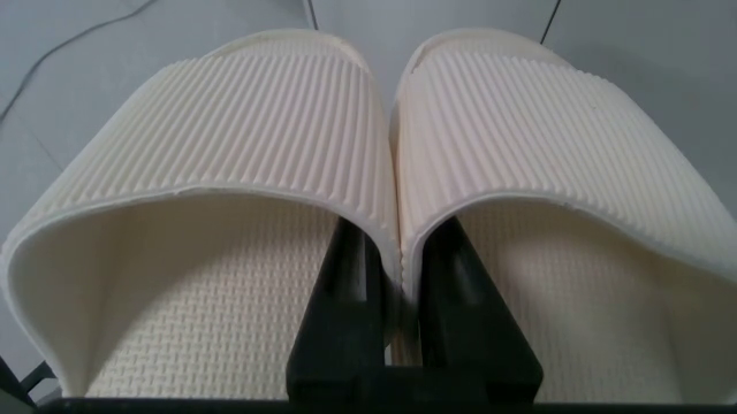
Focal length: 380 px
please estimate depth for the surface at (63,130)
Measure in cm. about 86.8 cm
Determine whether the surface at (666,105) is positioned at a distance of less than 20 cm from the camera. no
In terms of depth, which comes first from the camera: the surface at (722,135) or the surface at (167,36)? the surface at (722,135)
Tell me the depth offset from the surface at (650,99) to the surface at (88,84). Measure in cm. about 59.6 cm
What's the depth to the surface at (691,110) (cm)? about 31.5 cm
